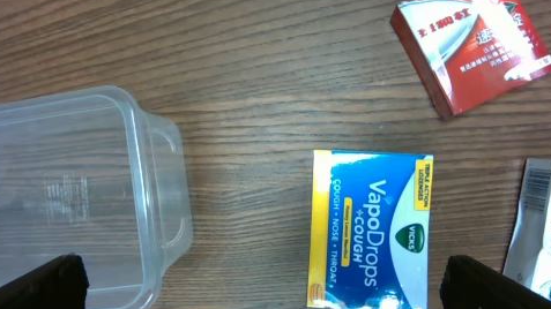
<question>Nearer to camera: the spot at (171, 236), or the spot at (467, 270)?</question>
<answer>The spot at (467, 270).</answer>
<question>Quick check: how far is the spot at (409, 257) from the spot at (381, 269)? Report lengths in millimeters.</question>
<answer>20 mm.</answer>
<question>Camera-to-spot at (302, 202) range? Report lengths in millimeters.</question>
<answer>298 mm.</answer>
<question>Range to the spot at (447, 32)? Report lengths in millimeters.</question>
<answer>256 mm.</answer>
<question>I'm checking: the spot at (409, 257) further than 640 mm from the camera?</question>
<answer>No.</answer>
